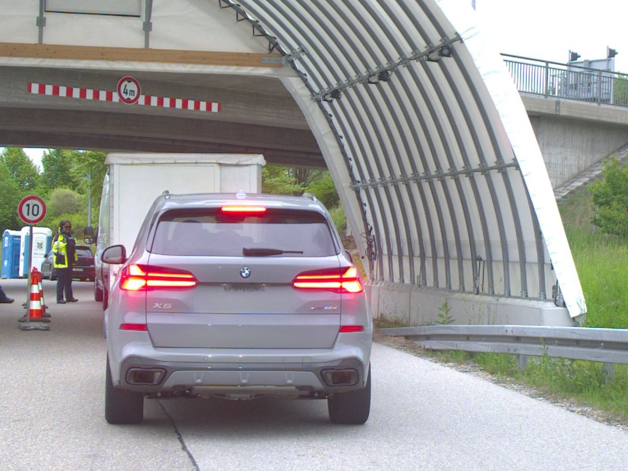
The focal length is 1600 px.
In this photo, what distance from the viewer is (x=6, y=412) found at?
41.5ft

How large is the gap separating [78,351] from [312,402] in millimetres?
7609

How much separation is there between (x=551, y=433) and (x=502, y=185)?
10459 mm

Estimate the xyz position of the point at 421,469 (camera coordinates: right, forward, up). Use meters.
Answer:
(0.67, 9.99, -1.46)

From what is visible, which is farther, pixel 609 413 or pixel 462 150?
pixel 462 150

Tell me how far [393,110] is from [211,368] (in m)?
15.5

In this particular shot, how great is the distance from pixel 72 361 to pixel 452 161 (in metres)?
8.51

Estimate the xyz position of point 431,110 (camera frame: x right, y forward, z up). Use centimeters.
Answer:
(176, 2398, 188)

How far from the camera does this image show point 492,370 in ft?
56.9

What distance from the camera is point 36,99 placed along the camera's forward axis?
40.4 meters

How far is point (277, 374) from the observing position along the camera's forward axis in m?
11.0

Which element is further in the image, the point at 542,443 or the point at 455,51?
the point at 455,51

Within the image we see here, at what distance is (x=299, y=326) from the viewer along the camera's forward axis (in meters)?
11.1

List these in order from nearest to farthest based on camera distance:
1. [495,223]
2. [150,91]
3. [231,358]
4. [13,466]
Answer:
[13,466] → [231,358] → [495,223] → [150,91]

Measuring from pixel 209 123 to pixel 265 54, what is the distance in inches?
820

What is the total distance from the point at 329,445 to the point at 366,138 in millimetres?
17946

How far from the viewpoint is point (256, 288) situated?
1109 cm

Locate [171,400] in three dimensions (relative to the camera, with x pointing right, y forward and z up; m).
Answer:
(-1.04, 11.67, -1.20)

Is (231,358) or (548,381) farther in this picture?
(548,381)

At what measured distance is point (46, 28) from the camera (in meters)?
28.6

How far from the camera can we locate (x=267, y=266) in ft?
36.3

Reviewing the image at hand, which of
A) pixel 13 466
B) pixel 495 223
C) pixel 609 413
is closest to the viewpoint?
pixel 13 466

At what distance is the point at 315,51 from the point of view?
91.8ft
